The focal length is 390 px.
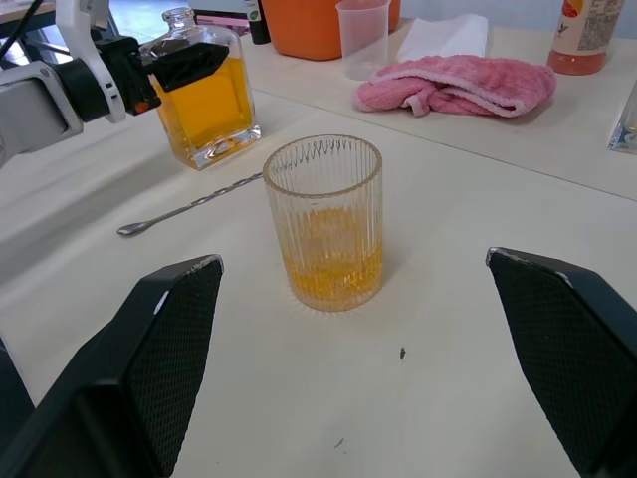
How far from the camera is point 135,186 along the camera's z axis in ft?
1.304

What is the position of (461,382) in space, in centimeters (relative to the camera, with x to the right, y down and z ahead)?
(7.7, 8.1, 21.1)

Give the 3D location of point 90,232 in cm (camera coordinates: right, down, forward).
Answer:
(-20.5, -0.1, 34.6)

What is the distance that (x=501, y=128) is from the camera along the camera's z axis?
410mm

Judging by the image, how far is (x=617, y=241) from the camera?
0.900ft

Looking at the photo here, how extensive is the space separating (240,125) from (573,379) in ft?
1.322

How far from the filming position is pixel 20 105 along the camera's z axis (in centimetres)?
27.9

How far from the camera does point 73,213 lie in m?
0.371

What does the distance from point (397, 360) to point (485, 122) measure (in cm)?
30.7

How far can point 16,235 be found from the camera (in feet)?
1.156

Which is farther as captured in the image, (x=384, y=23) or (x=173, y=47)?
(x=384, y=23)

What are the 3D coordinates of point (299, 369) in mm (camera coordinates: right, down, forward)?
(-12, 79, 228)

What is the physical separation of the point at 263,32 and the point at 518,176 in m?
0.574

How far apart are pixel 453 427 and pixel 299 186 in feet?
0.524

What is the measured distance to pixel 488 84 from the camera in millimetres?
421

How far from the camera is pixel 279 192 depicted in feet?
0.681

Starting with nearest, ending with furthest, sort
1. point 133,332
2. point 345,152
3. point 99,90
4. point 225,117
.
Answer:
point 133,332 → point 345,152 → point 99,90 → point 225,117

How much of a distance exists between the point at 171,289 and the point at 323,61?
630 mm

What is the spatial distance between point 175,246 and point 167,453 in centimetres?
27.1

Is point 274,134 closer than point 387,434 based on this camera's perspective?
No

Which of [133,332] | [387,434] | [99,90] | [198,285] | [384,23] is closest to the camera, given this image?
[133,332]

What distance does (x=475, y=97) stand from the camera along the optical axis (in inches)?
16.67

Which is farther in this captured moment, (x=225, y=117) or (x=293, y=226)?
(x=225, y=117)
